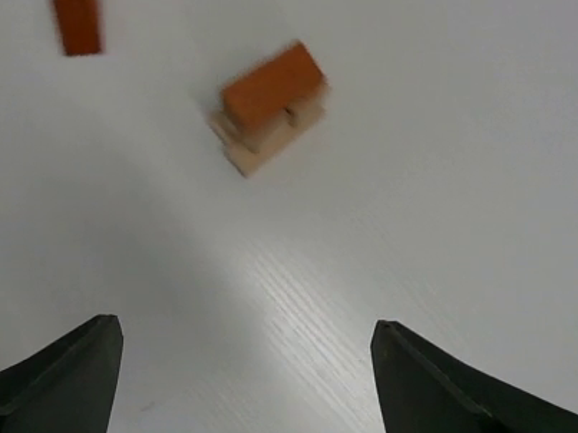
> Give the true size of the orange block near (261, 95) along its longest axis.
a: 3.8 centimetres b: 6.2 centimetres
b
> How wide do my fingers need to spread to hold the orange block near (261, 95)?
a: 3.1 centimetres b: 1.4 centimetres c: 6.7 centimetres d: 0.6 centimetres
a
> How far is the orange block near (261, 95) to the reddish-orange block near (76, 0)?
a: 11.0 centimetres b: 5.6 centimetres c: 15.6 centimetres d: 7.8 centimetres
c
